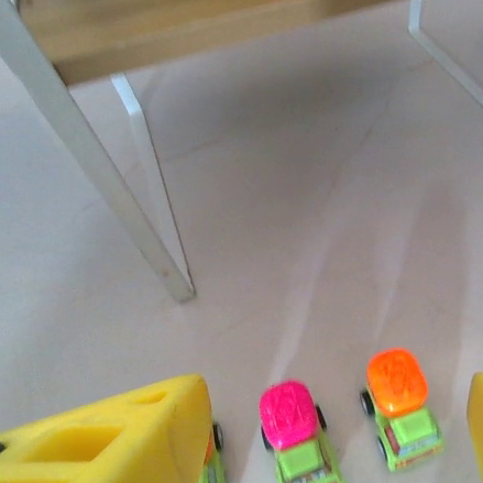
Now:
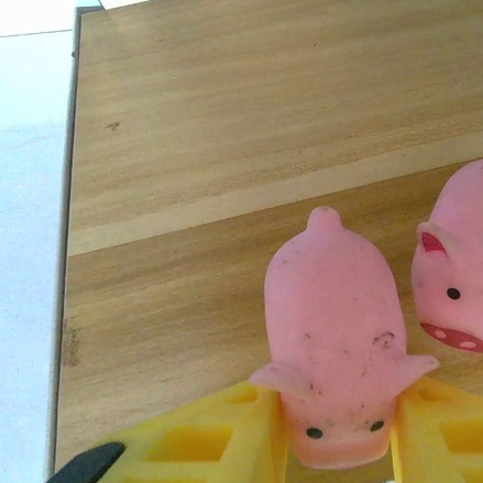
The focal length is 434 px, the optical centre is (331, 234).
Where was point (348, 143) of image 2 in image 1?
out of view
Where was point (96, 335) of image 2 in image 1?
out of view
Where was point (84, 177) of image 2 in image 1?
out of view
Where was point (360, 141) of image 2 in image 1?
out of view
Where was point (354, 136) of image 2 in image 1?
out of view
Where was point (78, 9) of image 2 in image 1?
out of view
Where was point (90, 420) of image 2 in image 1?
[44, 20]
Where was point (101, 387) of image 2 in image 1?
[51, 9]
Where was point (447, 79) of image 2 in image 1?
out of view
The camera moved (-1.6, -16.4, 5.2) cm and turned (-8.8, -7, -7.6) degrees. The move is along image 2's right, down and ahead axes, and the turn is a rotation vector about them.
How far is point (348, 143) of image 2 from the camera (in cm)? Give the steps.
Match in image 1: out of view, so can't triangulate
Estimated depth ≈ 14.1 cm
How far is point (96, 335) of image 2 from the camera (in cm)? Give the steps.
Match in image 1: out of view, so can't triangulate
Estimated depth ≈ 11.6 cm
